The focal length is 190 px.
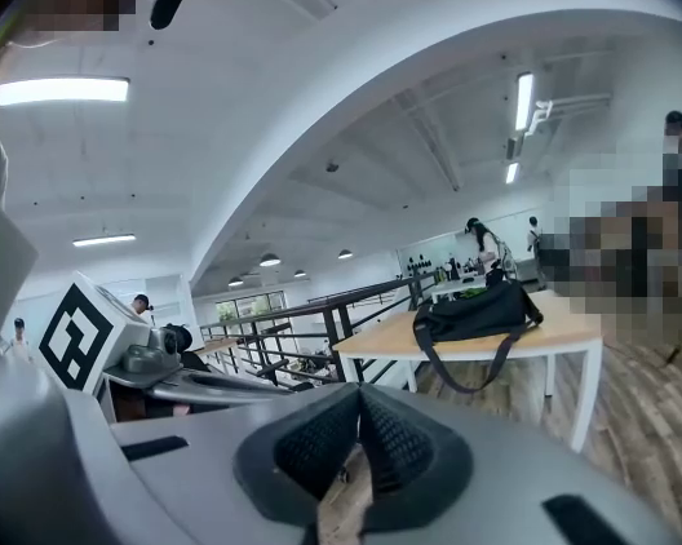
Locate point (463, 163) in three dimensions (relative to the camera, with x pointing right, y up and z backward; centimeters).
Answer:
(298.8, 281.6, -405.4)

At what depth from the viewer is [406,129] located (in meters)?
2.980

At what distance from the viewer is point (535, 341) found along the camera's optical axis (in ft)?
1.400

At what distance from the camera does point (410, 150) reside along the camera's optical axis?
11.747 ft

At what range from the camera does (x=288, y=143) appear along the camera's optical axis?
52.19 inches

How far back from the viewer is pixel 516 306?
54.3 centimetres

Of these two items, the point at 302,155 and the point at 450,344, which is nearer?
the point at 450,344

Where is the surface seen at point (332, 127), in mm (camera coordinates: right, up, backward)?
(-74, 1007, -1199)

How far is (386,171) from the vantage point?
427.8cm

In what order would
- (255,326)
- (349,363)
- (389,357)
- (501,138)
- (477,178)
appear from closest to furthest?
(389,357) < (349,363) < (255,326) < (501,138) < (477,178)

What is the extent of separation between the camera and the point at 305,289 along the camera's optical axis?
21.665 feet

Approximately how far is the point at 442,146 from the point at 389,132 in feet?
4.007

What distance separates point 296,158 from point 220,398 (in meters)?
1.700

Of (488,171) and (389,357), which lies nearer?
(389,357)

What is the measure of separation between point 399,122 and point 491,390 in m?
3.861

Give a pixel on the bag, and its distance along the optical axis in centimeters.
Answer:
(479, 313), 63.5 centimeters

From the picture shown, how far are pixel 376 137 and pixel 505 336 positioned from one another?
12.309 ft

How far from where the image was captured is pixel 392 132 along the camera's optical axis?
3.034 m
